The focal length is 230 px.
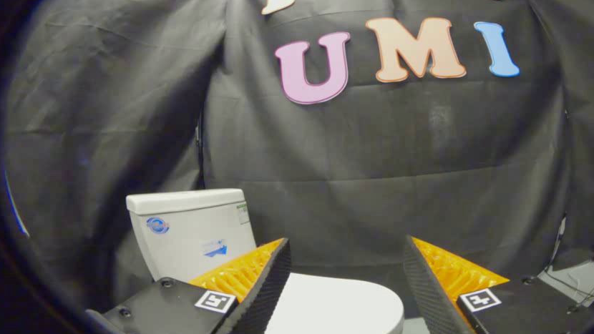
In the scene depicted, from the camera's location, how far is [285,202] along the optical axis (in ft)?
2.822

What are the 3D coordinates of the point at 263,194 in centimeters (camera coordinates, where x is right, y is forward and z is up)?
(-13.2, 88.5, -12.1)

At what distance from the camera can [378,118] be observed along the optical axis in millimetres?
714

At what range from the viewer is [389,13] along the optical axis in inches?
25.18

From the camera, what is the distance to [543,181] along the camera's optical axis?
19.00 inches

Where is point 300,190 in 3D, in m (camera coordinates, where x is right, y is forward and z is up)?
(0.012, 0.837, -0.097)

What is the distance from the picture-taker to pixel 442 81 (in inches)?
24.21

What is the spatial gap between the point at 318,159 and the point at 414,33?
2.073ft

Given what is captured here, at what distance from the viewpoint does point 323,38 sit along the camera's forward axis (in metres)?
0.748

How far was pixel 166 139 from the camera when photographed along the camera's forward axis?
2.488 ft

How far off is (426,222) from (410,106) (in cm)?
45.7

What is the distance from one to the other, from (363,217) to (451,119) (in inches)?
19.16

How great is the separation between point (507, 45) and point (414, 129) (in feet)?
1.896

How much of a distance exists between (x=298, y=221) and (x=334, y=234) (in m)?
0.141

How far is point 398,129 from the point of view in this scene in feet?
2.275

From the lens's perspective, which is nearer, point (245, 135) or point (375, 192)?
point (375, 192)

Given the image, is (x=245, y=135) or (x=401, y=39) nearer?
(x=401, y=39)

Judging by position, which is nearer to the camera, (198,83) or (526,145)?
(526,145)

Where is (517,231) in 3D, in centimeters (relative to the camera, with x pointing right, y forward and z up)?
(76.7, 53.8, -30.1)

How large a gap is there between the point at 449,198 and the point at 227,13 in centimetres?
134.0

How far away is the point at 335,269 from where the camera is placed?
80.6cm
